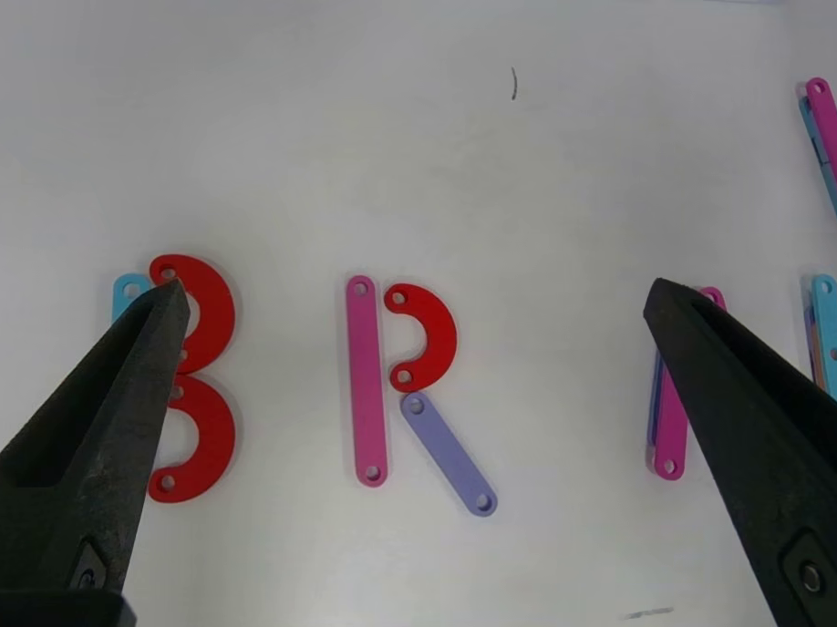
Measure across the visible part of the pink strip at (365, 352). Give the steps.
True size ≈ 12.9 cm
Edges: (361, 276), (372, 485)
Size in the image = √((372 − 361)² + (485 − 276)²) = 209 px
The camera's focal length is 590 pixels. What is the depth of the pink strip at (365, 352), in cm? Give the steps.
Depth = focal length × true size / size in the image = 590 × 12.9 / 209 = 36.4 cm
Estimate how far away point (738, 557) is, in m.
0.383
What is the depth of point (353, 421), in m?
0.354
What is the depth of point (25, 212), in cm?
35.0
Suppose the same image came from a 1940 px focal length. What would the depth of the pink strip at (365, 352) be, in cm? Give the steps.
Depth = focal length × true size / size in the image = 1940 × 12.9 / 209 = 119.7 cm
